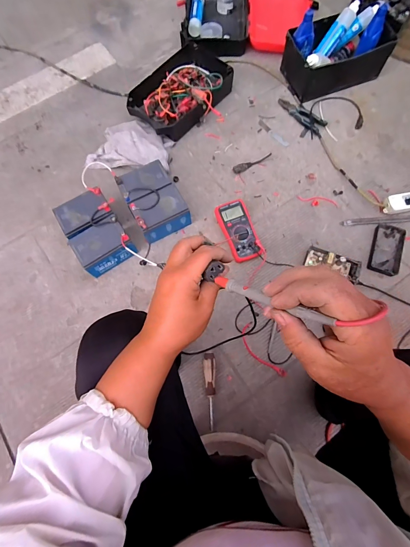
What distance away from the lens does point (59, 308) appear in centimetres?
83.1

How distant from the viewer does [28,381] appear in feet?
2.500

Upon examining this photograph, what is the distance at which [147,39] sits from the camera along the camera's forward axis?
3.789 ft

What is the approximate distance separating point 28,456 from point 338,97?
1.288 metres

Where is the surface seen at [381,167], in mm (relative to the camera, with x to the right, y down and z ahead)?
(572, -342, 915)

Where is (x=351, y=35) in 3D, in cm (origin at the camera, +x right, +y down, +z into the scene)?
(50.4, -82.1, 97.5)

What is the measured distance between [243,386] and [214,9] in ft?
4.785

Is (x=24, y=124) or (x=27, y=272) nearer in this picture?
(x=27, y=272)

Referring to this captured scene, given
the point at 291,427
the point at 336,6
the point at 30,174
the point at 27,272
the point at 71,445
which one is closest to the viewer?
the point at 71,445

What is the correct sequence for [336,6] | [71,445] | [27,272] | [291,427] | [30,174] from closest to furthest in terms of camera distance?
[71,445] < [291,427] < [27,272] < [30,174] < [336,6]

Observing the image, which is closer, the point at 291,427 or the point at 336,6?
the point at 291,427

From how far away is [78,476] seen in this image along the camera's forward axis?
0.244 m

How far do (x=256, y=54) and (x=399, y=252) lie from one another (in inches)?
35.11

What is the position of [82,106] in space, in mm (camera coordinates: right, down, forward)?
(-459, -627, 1061)

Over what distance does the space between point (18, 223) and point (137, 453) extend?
90.5 centimetres

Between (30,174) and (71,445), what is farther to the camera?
(30,174)

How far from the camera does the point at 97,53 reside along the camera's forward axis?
3.727 feet

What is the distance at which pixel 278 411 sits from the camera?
28.76 inches

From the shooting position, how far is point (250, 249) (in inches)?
32.52

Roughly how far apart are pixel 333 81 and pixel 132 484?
1247 mm

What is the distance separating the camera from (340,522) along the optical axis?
0.815 feet

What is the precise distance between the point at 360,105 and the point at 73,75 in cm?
108.9

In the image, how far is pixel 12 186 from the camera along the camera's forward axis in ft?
3.114
